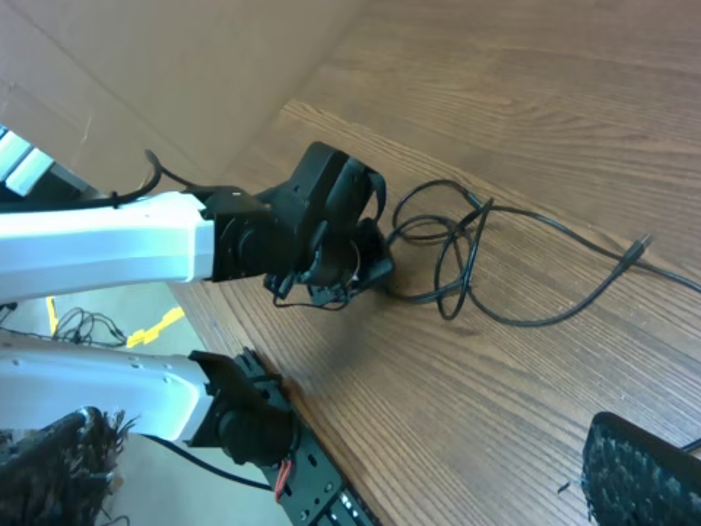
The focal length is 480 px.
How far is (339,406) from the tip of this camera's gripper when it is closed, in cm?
47.2

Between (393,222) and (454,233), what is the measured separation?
9.7 cm

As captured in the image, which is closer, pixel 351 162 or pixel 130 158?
pixel 351 162

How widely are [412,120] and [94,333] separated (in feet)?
8.289

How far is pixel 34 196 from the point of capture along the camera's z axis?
1.288 metres

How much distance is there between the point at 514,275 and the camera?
1.669ft

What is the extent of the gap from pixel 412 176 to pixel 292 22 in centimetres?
47.0

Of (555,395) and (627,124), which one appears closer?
(555,395)

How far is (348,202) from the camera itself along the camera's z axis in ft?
1.359

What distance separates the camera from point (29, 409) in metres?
0.333

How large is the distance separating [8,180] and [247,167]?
0.737m

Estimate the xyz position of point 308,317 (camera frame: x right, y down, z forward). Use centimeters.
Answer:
(-5.6, 7.4, 64.1)

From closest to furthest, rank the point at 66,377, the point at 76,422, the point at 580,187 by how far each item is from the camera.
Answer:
the point at 76,422 → the point at 66,377 → the point at 580,187

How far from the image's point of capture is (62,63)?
0.737 metres

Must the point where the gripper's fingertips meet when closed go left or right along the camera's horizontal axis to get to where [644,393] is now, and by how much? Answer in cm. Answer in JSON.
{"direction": "right", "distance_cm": 24.7}

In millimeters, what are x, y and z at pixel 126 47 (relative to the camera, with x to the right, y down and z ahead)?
(-369, -354, 777)

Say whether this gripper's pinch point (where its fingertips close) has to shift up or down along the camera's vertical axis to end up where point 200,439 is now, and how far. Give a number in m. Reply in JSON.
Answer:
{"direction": "down", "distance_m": 0.123}

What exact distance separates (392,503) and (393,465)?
35 millimetres

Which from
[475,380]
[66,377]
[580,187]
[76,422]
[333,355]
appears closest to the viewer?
[76,422]

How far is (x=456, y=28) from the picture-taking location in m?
0.780

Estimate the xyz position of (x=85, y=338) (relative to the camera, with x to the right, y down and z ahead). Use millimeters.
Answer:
(-1476, 419, 2646)

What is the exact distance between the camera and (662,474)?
71 millimetres

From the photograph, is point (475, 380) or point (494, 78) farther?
point (494, 78)

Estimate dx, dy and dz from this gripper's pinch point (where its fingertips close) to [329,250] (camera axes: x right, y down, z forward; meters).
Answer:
(-0.020, -0.045, 0.328)

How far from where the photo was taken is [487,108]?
0.652 meters

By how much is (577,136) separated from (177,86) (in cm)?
66.9

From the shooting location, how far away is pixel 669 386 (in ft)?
1.268
